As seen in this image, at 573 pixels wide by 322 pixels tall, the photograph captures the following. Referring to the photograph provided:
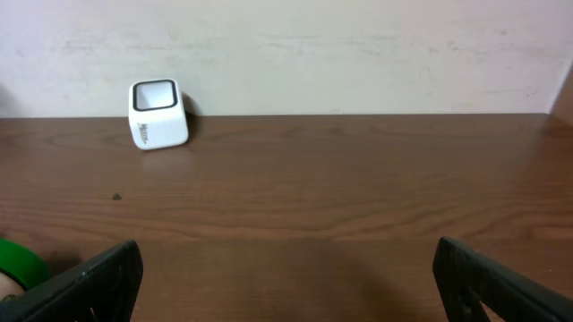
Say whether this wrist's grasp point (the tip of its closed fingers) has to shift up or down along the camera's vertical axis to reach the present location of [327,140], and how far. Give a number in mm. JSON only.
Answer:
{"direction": "up", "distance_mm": 68}

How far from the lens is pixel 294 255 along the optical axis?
0.299 m

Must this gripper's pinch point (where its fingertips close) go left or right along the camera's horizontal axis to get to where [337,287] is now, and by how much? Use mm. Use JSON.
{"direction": "right", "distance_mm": 50}

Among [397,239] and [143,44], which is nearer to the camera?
[397,239]

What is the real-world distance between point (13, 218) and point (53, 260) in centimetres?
11.3

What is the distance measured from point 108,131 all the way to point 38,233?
0.885ft

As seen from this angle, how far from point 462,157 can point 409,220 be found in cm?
19.3

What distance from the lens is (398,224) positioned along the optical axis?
1.097 ft

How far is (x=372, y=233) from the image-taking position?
0.322m

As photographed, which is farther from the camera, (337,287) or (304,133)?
(304,133)

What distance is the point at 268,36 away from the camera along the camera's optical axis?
1.768 feet

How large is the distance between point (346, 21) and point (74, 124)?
22.76 inches

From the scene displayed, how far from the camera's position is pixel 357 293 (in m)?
0.261

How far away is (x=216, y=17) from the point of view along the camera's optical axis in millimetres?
524

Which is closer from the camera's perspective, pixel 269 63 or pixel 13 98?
pixel 269 63

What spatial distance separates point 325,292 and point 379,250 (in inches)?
3.02

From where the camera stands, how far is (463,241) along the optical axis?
310 millimetres

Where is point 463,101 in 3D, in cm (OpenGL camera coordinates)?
(37.3, 12.1, -59.9)

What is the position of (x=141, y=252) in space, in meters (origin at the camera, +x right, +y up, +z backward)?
(-0.150, -0.098, -0.305)

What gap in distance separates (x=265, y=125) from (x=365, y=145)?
0.640ft

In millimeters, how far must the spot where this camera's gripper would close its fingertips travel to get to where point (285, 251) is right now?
218

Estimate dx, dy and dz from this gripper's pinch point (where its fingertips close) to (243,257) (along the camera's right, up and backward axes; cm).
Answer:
(-4.2, -6.6, -20.4)

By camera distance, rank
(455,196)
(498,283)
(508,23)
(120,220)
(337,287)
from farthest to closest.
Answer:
1. (508,23)
2. (455,196)
3. (120,220)
4. (337,287)
5. (498,283)

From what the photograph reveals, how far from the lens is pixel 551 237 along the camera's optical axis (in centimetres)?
31.4

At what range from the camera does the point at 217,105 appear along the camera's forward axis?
0.610 m

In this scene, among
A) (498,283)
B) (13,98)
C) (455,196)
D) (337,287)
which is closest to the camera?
(498,283)

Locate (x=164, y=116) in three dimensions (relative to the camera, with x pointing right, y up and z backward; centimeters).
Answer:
(-19.6, 7.1, -47.4)
